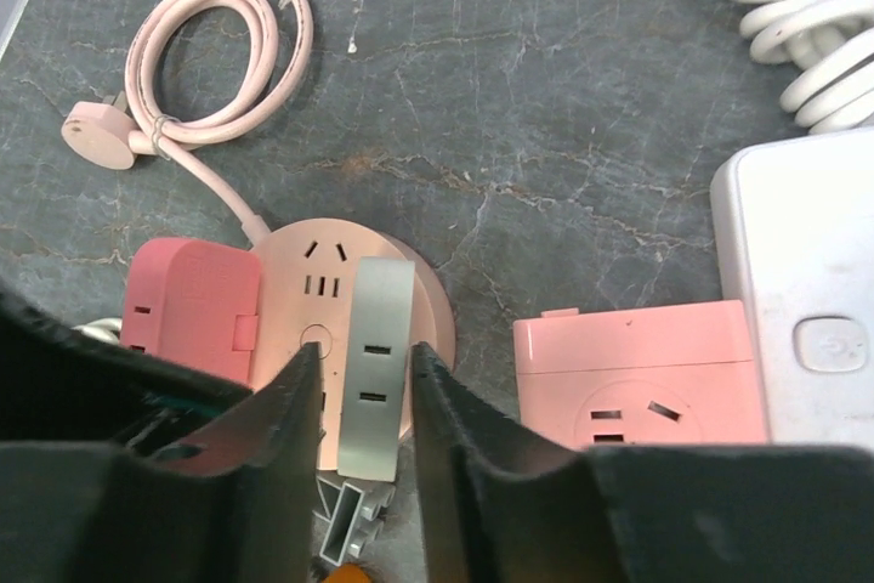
Q1. To centre the pink socket adapter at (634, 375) in a zoomed-in view, which direction should the view window pan, left or right? Format: JSON
A1. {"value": "right"}

Q2. If the photo were rotated 360 degrees, which side would the pink socket adapter end up on, left or right? Format: JSON
A2. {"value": "right"}

Q3. For a person standing where the camera is and facing the same way, which hand, right or left, is farther from the white power strip? Format: JSON
A3. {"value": "left"}

